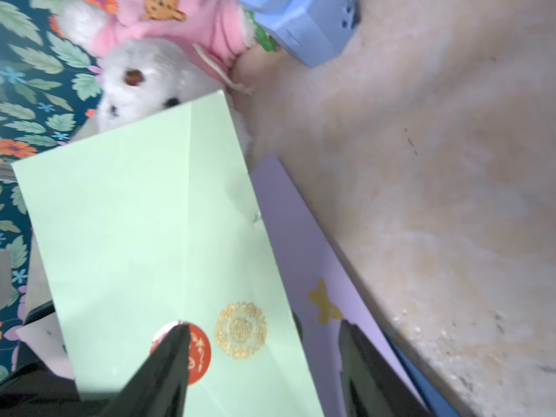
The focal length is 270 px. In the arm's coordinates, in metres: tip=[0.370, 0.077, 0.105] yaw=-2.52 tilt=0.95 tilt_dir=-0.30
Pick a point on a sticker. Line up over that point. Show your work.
Sticker: pixel (242, 328)
Where the gripper would land: (358, 305)
Gap right in the picture: about -0.026 m
Gap up in the picture: about -0.004 m
Picture right, in the arm's axes = (cos(yaw), sin(yaw)) = (cos(-2.52), sin(-2.52)) = (-0.813, -0.582)
Picture up, in the arm's axes = (-sin(yaw), cos(yaw)) = (0.582, -0.813)
Move = gap right * picture right + gap up * picture up = -0.026 * (-0.813, -0.582) + (-0.004) * (0.582, -0.813) = (0.019, 0.018) m
Target = tip + move = (0.370, 0.077) + (0.019, 0.018) = (0.389, 0.095) m
Length of the move = sqrt(0.019^2 + 0.018^2) = 0.026 m
Lined up to begin with (within 0.02 m)? 0.026 >= 0.02, so no
